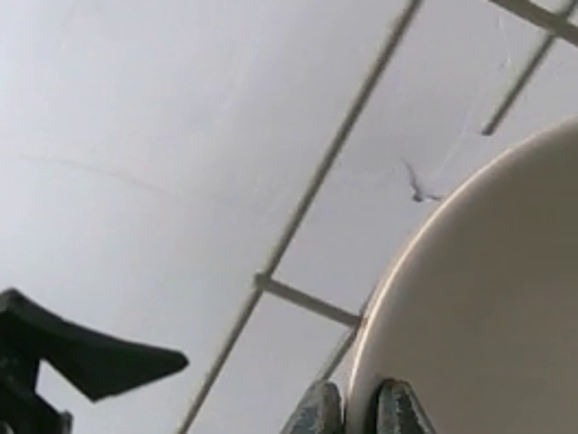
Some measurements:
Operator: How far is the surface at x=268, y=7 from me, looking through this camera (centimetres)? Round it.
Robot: about 66 centimetres
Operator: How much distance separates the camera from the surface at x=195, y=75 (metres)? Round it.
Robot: about 0.70 metres
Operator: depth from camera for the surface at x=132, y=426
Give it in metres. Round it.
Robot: about 0.89 metres
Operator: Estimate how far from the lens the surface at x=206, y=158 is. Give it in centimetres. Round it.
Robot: about 73 centimetres
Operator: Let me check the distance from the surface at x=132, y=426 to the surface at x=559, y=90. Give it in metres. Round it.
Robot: about 0.54 metres
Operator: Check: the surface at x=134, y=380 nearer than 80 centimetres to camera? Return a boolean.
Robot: true
